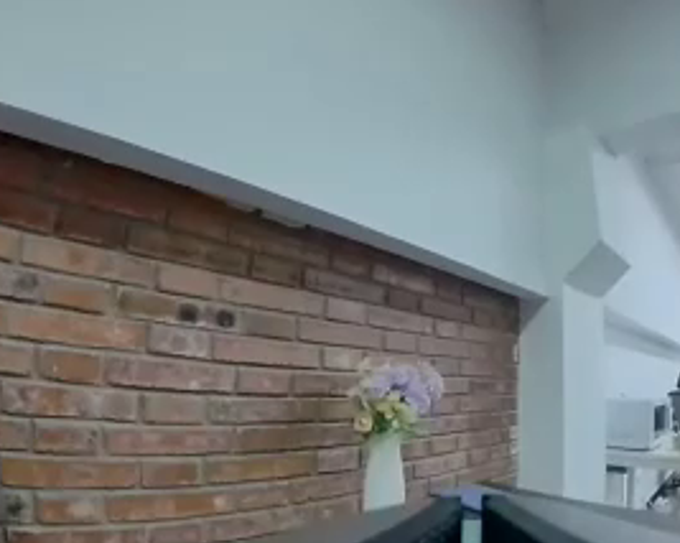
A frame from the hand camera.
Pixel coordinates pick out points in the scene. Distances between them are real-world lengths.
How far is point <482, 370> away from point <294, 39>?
108.3 centimetres

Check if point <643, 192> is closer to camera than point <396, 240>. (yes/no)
no

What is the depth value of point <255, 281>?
83.7 centimetres

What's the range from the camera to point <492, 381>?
120.8 centimetres

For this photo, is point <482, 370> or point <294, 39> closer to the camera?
point <294, 39>

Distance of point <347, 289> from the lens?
95.6 centimetres

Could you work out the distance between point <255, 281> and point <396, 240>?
32.5 centimetres

